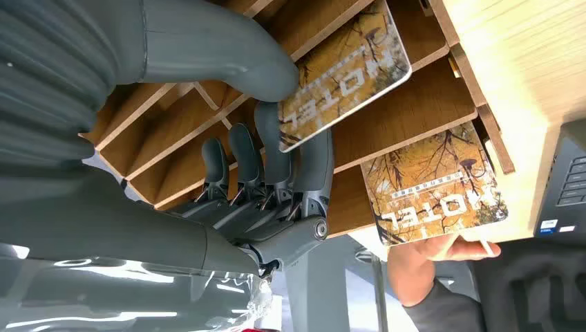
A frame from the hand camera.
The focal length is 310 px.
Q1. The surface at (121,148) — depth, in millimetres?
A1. 243 mm

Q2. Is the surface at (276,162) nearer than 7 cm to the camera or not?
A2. No

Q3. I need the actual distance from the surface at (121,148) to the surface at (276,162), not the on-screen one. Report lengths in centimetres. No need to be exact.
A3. 16 cm

